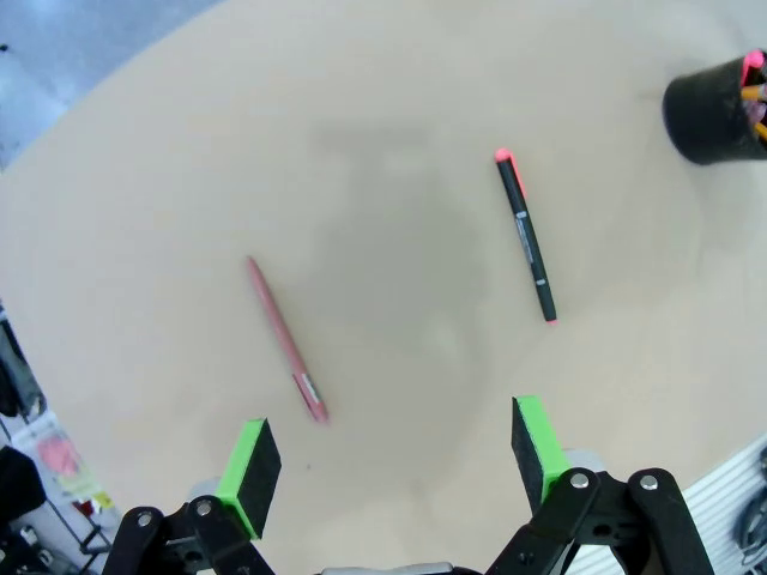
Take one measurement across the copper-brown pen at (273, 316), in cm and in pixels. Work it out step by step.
Physical span ≈ 14.1 cm
Endpoints: (246, 259), (323, 422)
Span in pixels = √((323 − 246)² + (422 − 259)²) = 180 px
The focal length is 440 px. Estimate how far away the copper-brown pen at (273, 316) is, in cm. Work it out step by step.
Depth = focal length × physical span ÷ span in pixels = 440 × 14.1 ÷ 180 = 34.5 cm
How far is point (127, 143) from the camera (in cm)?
29.8
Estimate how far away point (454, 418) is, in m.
0.341
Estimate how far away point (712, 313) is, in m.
0.320
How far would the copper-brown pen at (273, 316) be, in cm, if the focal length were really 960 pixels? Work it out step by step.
Depth = focal length × physical span ÷ span in pixels = 960 × 14.1 ÷ 180 = 75.2 cm
